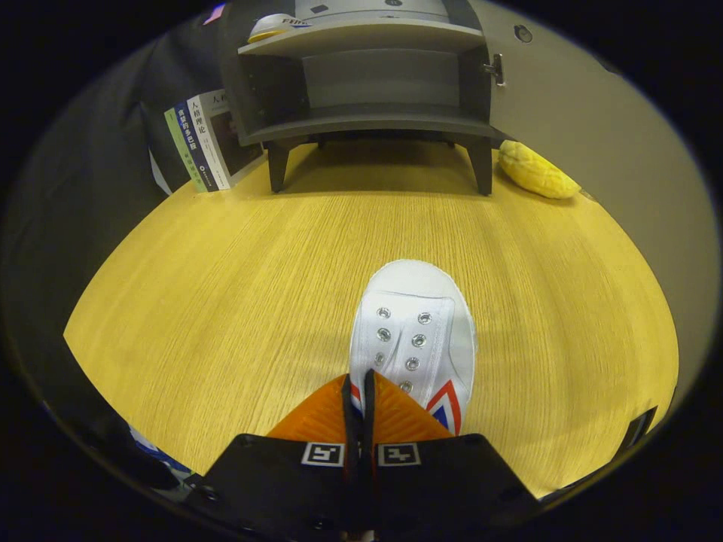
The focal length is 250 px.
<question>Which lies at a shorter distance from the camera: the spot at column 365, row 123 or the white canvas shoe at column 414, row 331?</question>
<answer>the white canvas shoe at column 414, row 331</answer>
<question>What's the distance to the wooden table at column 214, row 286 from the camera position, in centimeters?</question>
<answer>about 22.7 cm</answer>
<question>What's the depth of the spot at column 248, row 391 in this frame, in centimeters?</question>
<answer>about 15.7 cm</answer>
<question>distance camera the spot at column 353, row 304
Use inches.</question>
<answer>about 7.8 in</answer>
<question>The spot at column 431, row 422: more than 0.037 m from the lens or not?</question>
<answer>yes</answer>
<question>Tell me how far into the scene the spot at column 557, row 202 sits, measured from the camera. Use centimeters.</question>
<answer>about 28.0 cm</answer>
